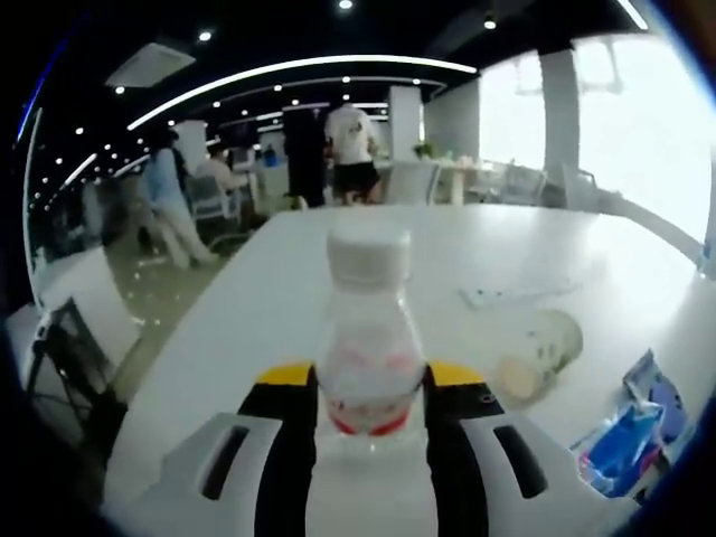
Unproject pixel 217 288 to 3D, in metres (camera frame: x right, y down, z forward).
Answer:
(-0.275, 0.047, 0.372)

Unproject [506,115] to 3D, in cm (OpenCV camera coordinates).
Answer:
(220.4, -233.4, 277.0)

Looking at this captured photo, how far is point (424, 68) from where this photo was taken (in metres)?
3.62

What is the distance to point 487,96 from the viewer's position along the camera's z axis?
10.026ft

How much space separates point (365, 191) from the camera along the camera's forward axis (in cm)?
252.2

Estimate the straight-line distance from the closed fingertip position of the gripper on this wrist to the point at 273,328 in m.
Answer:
0.20

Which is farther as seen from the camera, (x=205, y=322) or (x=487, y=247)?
(x=487, y=247)

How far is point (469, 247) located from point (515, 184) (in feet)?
7.57

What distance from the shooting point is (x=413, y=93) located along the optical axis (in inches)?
176.94

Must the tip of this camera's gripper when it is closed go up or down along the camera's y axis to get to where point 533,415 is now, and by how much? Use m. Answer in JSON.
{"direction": "down", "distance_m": 0.095}

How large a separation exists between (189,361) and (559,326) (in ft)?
1.36

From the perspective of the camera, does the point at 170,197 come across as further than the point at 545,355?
Yes

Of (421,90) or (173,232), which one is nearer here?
(173,232)

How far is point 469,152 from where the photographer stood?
409.3 cm

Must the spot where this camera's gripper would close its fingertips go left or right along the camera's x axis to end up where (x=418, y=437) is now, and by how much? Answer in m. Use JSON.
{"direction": "right", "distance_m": 0.045}

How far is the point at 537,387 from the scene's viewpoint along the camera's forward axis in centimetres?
17.5

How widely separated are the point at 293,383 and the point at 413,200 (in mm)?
1566

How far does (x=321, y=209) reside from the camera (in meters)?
0.83

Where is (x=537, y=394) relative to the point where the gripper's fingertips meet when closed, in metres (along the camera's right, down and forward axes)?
(0.176, 0.084, 0.044)

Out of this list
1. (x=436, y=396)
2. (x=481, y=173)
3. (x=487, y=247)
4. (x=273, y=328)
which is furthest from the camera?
(x=481, y=173)

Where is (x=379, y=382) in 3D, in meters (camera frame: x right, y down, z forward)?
(0.005, 0.049, 0.089)

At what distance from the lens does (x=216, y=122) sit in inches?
156.71

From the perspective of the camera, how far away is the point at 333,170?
236.9 centimetres

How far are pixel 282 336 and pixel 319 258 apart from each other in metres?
0.22

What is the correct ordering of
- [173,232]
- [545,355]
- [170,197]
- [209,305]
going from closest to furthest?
[545,355], [209,305], [170,197], [173,232]

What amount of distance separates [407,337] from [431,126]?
6.53 meters

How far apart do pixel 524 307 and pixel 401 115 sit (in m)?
5.64
